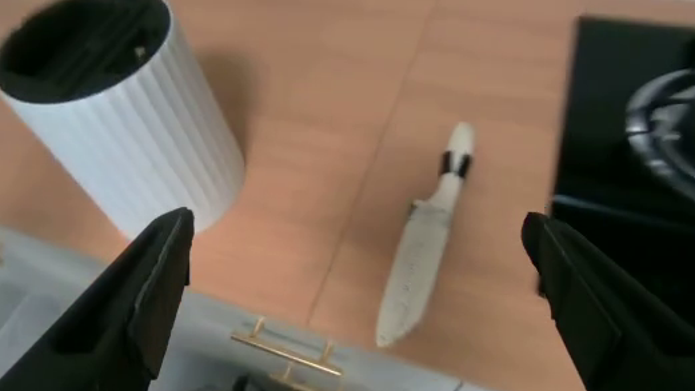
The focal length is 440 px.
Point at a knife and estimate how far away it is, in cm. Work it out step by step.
Pixel: (423, 248)
Edges: (405, 229), (446, 242)
Size in pixels = √((446 − 405)² + (242 − 229)²) = 43 px
True size ≈ 4.2 cm
Depth = focal length × true size ÷ size in pixels = 440 × 4.2 ÷ 43 = 43.0 cm
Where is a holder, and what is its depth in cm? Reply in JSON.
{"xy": [123, 115], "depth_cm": 31.9}
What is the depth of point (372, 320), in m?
0.413
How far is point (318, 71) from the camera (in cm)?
59.0
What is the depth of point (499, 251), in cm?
43.7
